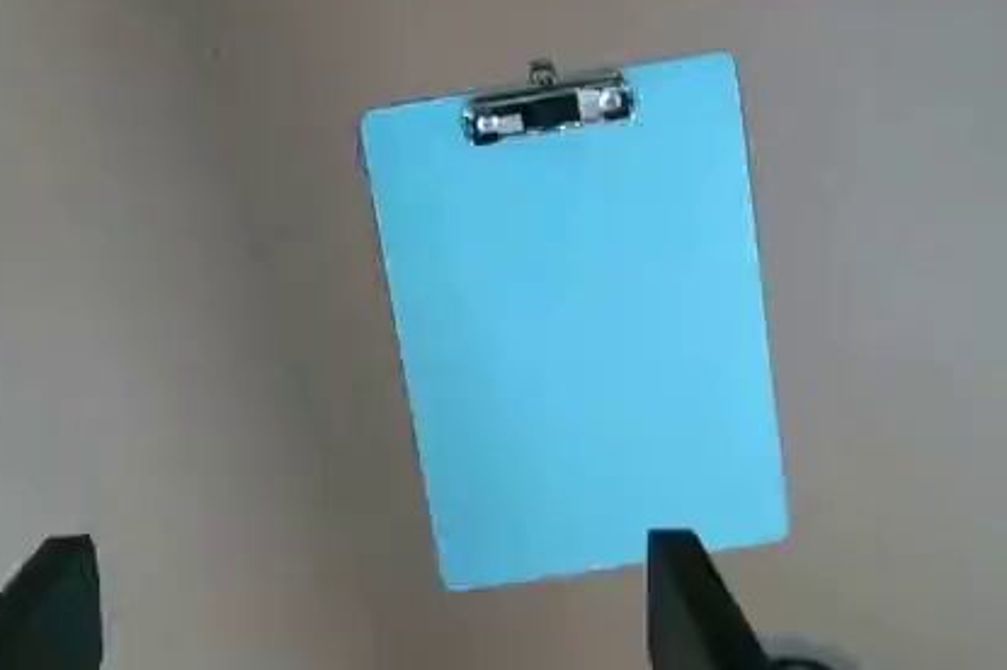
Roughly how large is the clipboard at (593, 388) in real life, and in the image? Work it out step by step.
Actual span ≈ 31.7 cm
Edges: (541, 63), (622, 564)
Apparent span = √((622 − 541)² + (564 − 63)²) = 508 px
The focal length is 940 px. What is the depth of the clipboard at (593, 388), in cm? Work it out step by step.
Distance from the camera = focal length × actual span / apparent span = 940 × 31.7 / 508 = 58.7 cm
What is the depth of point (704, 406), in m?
0.576
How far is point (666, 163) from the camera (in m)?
0.554
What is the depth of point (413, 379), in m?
0.574
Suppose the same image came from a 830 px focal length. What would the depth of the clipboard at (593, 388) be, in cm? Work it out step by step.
Distance from the camera = focal length × actual span / apparent span = 830 × 31.7 / 508 = 51.8 cm
